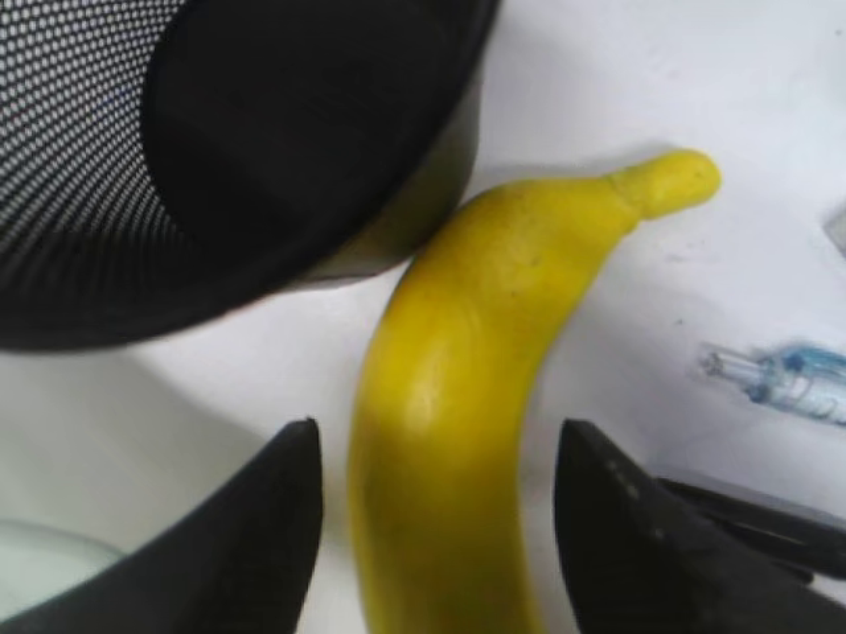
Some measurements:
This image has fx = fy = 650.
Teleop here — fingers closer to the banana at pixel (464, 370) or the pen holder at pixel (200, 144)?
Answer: The banana.
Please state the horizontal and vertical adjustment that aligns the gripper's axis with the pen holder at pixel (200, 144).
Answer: Left: 5.4 cm, then up: 5.4 cm.
